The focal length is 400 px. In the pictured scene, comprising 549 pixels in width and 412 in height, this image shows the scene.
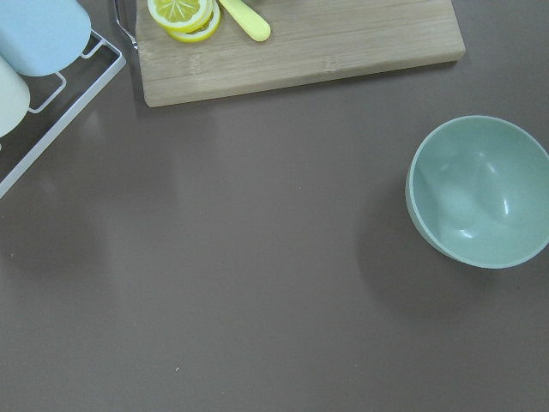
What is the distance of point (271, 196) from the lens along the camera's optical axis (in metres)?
0.386

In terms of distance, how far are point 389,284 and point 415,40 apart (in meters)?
0.248

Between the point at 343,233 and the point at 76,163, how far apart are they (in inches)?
10.39

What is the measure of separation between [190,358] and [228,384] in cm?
4.1

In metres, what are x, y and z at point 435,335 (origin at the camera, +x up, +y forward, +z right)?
(-0.118, 0.370, 0.149)

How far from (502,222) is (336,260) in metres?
0.164

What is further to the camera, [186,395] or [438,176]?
[438,176]

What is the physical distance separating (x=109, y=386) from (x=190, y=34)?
1.083 feet

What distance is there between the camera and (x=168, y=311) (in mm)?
362

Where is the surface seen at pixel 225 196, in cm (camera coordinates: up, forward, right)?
(1.1, 38.3, -4.8)

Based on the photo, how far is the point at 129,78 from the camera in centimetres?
39.9

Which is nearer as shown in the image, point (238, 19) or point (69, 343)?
point (69, 343)

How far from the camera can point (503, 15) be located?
43.5 centimetres

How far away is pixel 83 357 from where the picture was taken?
351 millimetres

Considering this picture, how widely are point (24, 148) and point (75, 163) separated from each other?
0.050 metres

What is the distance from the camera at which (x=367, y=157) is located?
39.8cm

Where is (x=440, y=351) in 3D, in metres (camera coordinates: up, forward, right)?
(-0.132, 0.368, 0.153)

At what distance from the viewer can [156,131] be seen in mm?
391

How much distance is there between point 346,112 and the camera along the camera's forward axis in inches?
15.96

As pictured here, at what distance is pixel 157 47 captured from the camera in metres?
0.386

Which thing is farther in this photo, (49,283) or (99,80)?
(99,80)
